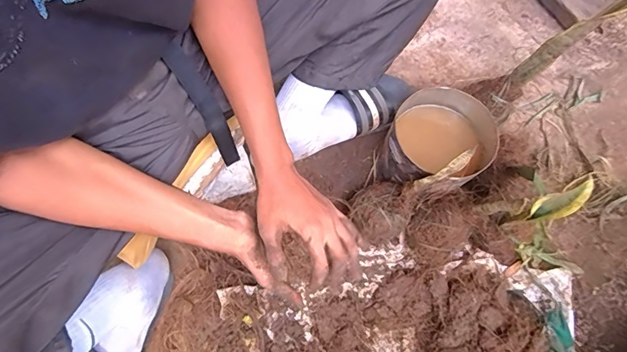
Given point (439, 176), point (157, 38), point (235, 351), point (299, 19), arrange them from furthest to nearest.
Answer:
point (235, 351), point (439, 176), point (299, 19), point (157, 38)

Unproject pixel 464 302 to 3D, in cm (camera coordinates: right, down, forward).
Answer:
(22.0, 18.6, 62.1)

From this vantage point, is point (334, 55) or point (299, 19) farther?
point (334, 55)

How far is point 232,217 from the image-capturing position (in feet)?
1.667

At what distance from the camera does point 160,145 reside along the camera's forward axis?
461 mm

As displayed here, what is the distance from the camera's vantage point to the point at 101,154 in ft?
1.357

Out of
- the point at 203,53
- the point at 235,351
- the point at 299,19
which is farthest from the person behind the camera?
the point at 235,351

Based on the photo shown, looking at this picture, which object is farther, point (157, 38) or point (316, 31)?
point (316, 31)

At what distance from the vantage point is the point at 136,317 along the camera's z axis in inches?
22.49

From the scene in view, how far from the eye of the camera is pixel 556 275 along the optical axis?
679 mm

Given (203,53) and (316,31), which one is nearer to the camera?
(203,53)

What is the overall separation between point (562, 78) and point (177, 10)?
2.477 ft

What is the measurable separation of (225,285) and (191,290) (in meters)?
0.061

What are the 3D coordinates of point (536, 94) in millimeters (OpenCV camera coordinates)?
(421, -157, 800)

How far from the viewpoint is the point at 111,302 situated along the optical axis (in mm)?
529

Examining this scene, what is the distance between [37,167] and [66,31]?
14.0 cm

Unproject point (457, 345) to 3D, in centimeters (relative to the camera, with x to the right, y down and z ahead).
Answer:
(20.5, 24.2, 60.3)

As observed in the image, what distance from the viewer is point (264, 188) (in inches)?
19.19

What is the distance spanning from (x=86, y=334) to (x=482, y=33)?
0.866 meters

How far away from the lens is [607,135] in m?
0.780

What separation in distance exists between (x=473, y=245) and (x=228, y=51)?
520 mm

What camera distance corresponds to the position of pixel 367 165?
2.496ft

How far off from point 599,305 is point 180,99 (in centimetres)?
71.1
